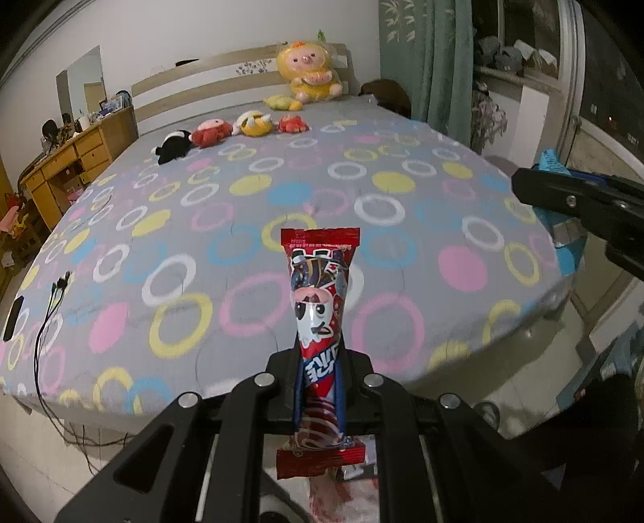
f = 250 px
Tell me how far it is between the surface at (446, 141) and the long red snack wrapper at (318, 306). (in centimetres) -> Measured in 3D, the distance from the surface at (446, 141) to the long red snack wrapper at (318, 306) is 103.2 centimeters.
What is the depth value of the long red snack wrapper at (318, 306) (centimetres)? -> From where the picture was taken, the long red snack wrapper at (318, 306) is about 9.9 centimeters away.
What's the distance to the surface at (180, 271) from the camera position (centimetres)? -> In this image, the depth of the surface at (180, 271) is roughly 37.3 centimeters.
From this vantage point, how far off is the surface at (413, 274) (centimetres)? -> The surface at (413, 274) sits 35.4 centimeters from the camera.
